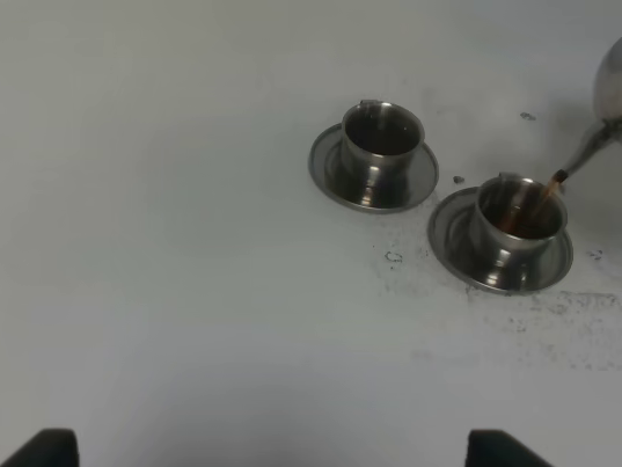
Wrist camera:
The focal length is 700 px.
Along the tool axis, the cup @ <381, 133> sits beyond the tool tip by 0.408 meters.
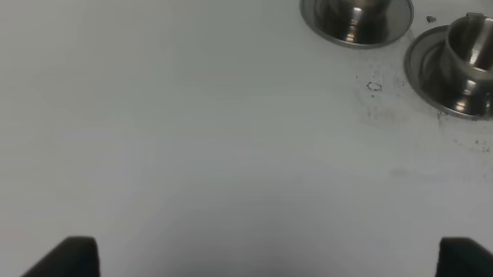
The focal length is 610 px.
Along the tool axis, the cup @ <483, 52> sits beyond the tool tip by 0.345 meters.
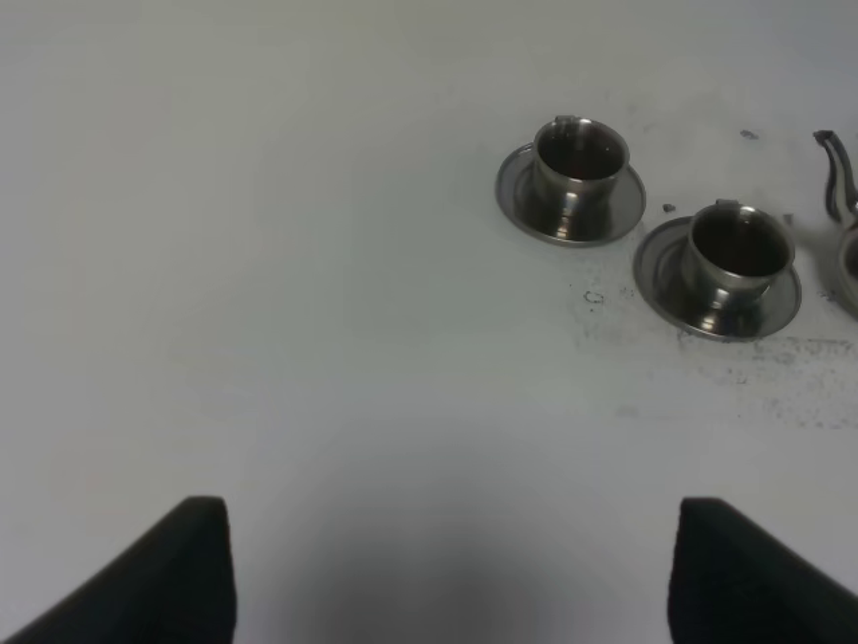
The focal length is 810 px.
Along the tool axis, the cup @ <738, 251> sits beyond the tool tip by 0.341 meters.
